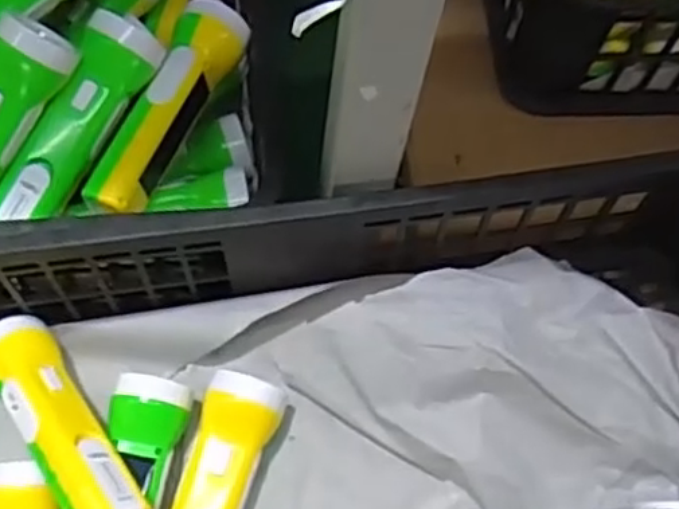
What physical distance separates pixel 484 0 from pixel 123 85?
39.9cm

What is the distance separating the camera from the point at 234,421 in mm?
569

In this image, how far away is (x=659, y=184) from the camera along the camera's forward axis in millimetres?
591

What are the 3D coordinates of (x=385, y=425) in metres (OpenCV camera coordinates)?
(0.031, 0.116, 0.595)

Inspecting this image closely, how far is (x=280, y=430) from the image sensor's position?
1.976 ft

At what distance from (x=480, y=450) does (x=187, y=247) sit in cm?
23.6

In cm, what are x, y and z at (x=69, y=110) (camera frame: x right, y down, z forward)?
(-17.8, -9.5, 56.3)

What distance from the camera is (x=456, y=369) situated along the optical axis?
0.59 m

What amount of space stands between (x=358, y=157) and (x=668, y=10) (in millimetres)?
326

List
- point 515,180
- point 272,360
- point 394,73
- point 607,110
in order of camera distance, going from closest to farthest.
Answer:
point 394,73 < point 515,180 < point 272,360 < point 607,110

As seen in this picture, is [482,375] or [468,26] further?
[468,26]

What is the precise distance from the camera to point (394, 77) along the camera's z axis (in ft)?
1.49

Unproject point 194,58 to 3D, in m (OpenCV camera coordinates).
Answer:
(-0.100, -0.136, 0.595)

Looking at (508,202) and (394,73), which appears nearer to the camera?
(394,73)

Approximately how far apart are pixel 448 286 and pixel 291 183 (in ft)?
0.44

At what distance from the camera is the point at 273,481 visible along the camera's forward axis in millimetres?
593

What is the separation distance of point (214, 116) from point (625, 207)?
0.32m

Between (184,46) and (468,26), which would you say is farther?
(468,26)

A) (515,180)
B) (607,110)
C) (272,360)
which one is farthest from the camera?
(607,110)

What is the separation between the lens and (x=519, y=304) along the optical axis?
0.61 m

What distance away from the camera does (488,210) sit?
1.873 ft

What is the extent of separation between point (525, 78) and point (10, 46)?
423mm

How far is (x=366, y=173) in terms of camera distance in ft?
1.75
